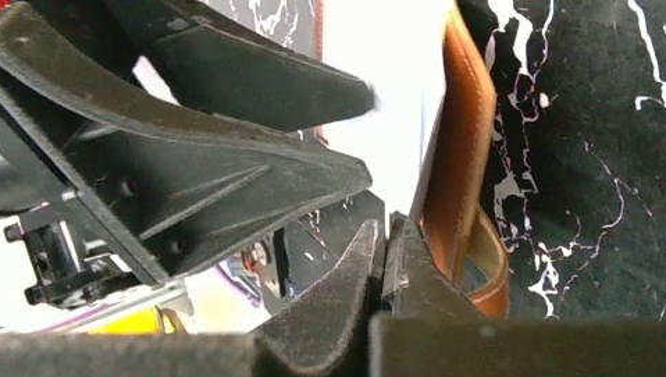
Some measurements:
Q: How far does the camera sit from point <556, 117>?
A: About 18.1 cm
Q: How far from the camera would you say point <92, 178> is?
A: About 19.9 cm
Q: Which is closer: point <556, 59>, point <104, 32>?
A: Point <556, 59>
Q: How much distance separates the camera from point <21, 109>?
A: About 18.0 cm
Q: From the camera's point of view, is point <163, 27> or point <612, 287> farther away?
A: Point <163, 27>
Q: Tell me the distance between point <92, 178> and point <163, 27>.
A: About 6.8 cm
